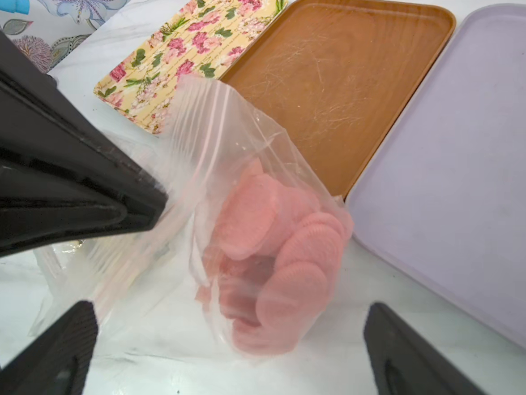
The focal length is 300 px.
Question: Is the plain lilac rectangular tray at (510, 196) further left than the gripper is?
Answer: no

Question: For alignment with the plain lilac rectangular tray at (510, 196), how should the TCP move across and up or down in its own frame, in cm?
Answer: right 21.2 cm, then down 4.2 cm

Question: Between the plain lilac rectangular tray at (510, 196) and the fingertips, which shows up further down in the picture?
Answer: the fingertips

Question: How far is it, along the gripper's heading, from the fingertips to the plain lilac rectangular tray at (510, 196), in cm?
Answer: 13.0 cm

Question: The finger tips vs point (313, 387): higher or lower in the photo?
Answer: higher

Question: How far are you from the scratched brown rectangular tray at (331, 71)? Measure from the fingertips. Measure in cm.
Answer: 33.4 cm

